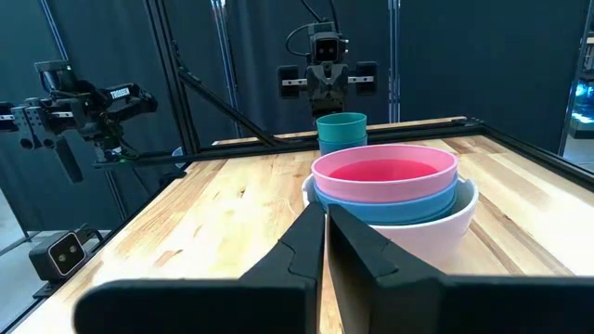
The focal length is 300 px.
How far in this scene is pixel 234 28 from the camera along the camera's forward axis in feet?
4.080

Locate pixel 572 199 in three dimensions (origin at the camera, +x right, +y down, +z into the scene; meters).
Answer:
(0.380, 0.043, 0.413)

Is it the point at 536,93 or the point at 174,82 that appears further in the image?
the point at 536,93

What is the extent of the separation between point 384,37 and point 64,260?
110.7cm

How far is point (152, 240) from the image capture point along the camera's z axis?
45.3cm

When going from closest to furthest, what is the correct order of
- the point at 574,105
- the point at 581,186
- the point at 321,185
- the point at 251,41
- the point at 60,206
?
the point at 321,185
the point at 581,186
the point at 574,105
the point at 251,41
the point at 60,206

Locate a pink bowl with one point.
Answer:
(385, 174)

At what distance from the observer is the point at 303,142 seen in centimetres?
75.6

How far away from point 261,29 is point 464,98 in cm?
82.7

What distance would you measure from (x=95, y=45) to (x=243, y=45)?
0.642m

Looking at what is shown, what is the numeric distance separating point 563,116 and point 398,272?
1.303 m

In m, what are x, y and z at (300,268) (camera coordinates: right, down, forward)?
(0.000, 0.020, 0.061)

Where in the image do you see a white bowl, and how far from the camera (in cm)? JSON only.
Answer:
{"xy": [436, 233], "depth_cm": 25.7}

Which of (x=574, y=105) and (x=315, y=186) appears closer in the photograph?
(x=315, y=186)

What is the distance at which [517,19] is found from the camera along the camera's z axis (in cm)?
97.2

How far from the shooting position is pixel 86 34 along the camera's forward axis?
1271mm

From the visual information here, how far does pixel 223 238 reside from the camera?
435 mm

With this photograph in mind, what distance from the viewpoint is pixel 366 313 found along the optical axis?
6.6 centimetres

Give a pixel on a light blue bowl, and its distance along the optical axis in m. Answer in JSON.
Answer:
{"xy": [408, 206], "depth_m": 0.261}

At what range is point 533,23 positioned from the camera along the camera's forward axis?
37.86 inches
